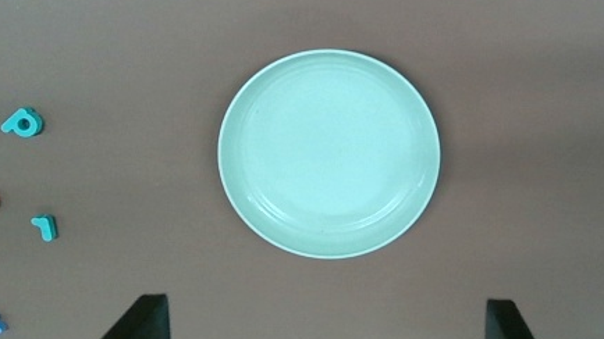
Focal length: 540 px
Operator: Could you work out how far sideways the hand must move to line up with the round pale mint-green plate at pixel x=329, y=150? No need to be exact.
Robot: left: 0.02 m
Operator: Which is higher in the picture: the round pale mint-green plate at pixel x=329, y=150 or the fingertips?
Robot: the round pale mint-green plate at pixel x=329, y=150
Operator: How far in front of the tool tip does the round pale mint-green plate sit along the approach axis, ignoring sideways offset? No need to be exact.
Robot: around 0.34 m
